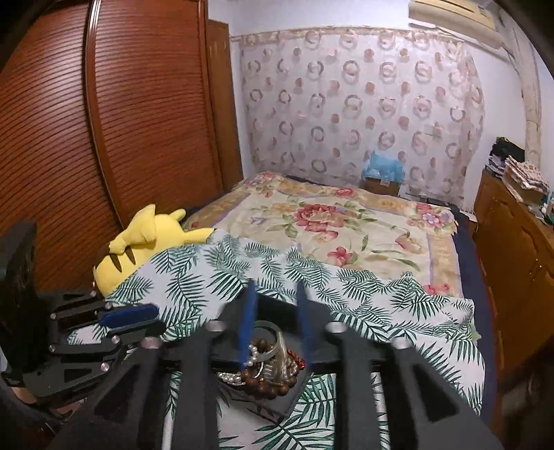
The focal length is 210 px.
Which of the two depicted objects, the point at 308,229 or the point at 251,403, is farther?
the point at 308,229

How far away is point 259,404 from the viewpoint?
0.195 metres

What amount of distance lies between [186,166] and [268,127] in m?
1.223

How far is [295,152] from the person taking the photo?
6.584ft

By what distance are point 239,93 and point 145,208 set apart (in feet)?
6.063

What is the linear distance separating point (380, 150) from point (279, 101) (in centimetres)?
104.9

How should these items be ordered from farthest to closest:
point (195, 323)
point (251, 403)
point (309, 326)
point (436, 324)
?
point (436, 324) → point (195, 323) → point (251, 403) → point (309, 326)

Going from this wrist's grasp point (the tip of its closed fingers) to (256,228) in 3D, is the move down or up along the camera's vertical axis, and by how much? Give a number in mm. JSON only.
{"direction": "up", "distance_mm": 59}

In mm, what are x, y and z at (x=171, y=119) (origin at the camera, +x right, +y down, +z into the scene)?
(-534, -588, 887)

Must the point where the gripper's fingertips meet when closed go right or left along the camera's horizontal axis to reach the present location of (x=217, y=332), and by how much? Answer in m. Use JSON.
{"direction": "left", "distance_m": 0.025}

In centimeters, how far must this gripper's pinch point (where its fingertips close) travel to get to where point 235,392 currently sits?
17.9

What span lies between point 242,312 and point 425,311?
1.580ft

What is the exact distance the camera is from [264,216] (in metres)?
1.115

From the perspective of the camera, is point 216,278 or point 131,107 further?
point 131,107

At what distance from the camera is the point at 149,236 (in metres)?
0.620

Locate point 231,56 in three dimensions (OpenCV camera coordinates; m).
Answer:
(-0.466, -1.859, 1.626)

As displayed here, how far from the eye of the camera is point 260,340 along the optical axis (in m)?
0.253

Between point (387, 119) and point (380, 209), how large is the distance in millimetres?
982

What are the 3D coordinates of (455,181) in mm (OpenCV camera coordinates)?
(1579, -456, 1337)

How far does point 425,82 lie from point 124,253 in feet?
7.263

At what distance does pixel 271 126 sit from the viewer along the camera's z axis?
1.959 metres

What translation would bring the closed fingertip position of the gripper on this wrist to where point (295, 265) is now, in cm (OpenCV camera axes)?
(6.9, 7.7, 62.1)

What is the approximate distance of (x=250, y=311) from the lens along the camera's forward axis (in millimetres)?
96

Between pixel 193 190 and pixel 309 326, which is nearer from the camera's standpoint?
pixel 309 326

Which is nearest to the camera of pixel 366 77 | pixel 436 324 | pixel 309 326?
pixel 309 326

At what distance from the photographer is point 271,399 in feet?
0.642

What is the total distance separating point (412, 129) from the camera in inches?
54.12
